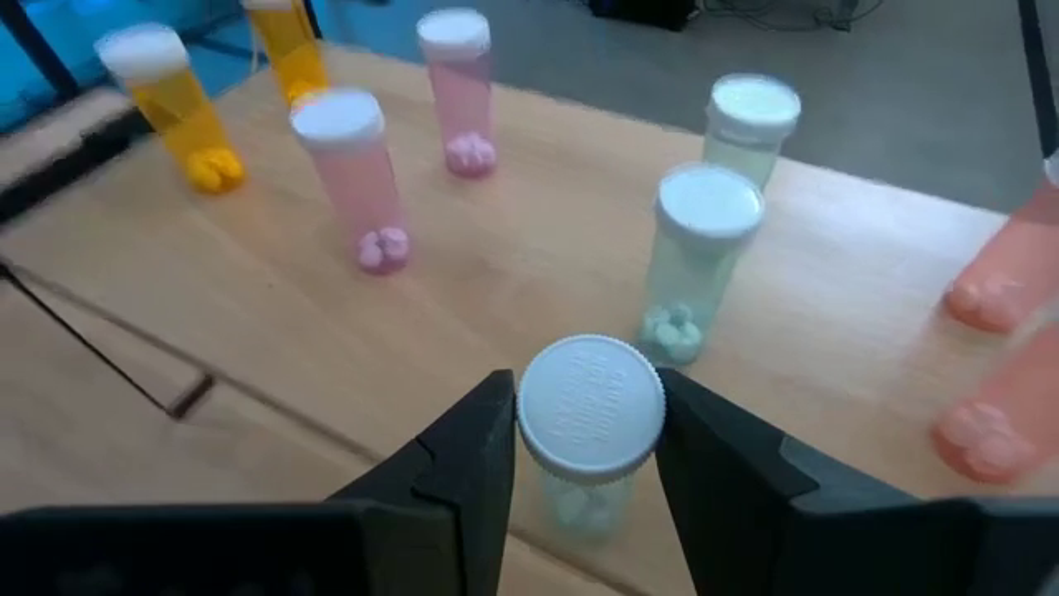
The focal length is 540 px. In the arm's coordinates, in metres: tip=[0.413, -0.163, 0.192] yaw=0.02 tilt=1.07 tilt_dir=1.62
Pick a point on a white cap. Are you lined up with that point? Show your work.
White cap: at (589, 388)
Spot straight below the gripper: (592, 389)
Offset right in the image ≈ -0.001 m
Offset up in the image ≈ -0.007 m
Image right, in the arm's axes = (cos(yaw), sin(yaw)) = (cos(0.02), sin(0.02)) = (1.000, 0.020)
Image up, in the arm's axes = (-sin(yaw), cos(yaw)) = (-0.020, 1.000)
Move = offset right × image right + offset up × image up = -0.001 × (1.000, 0.020) + (-0.007) × (-0.020, 1.000) = (-0.001, -0.007) m
Goal = tip + move = (0.413, -0.163) + (-0.001, -0.007) = (0.412, -0.170) m
Length of the move = √((-0.001)² + (-0.007)²) = 0.007 m
Lined up (within 0.02 m)? 0.007 < 0.02, so yes
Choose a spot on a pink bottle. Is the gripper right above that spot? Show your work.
Pink bottle: at (336, 121)
Spot straight below the gripper: (592, 389)
Offset right in the image ≈ -0.070 m
Offset up in the image ≈ 0.084 m
Image right, in the arm's axes = (cos(yaw), sin(yaw)) = (cos(0.02), sin(0.02)) = (1.000, 0.020)
Image up, in the arm's axes = (-sin(yaw), cos(yaw)) = (-0.020, 1.000)
Move = offset right × image right + offset up × image up = -0.070 × (1.000, 0.020) + 0.084 × (-0.020, 1.000) = (-0.072, 0.083) m
Goal = tip + move = (0.413, -0.163) + (-0.072, 0.083) = (0.341, -0.080) m
Length of the move = √((-0.072)² + 0.083²) = 0.110 m
Lined up (within 0.02 m)? 0.110 ≥ 0.02, so no
